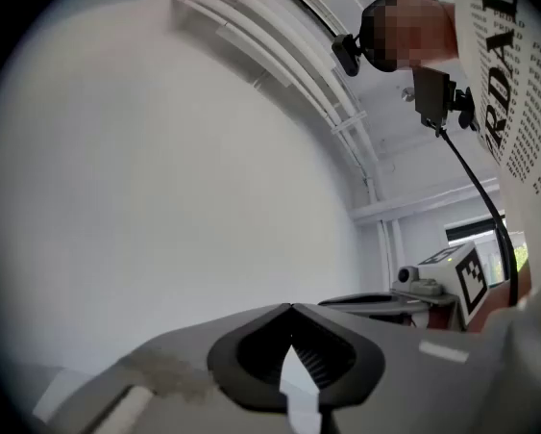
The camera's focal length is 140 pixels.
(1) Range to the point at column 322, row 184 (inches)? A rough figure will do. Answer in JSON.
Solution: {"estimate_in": 52}
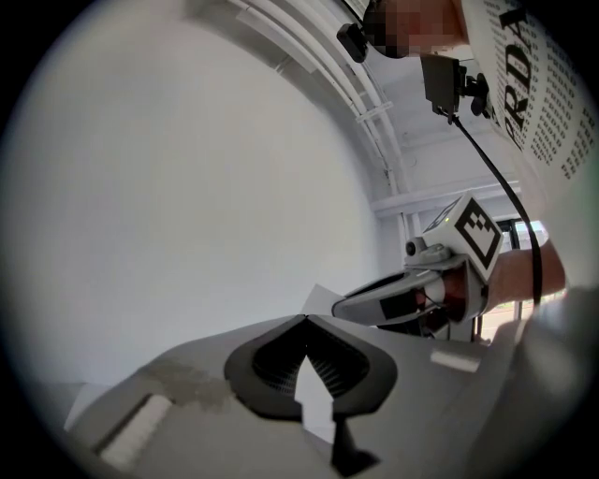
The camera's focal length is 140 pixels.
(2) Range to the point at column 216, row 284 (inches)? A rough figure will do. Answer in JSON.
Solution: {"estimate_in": 17}
